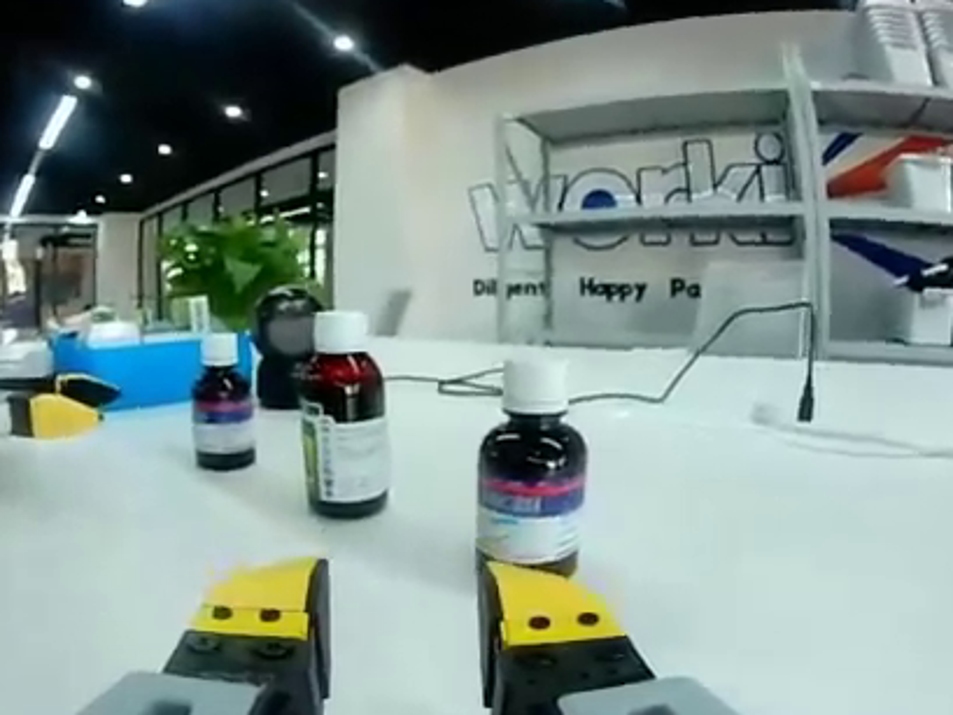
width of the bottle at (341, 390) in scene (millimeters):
45
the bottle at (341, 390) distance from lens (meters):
0.26
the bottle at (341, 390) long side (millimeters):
114
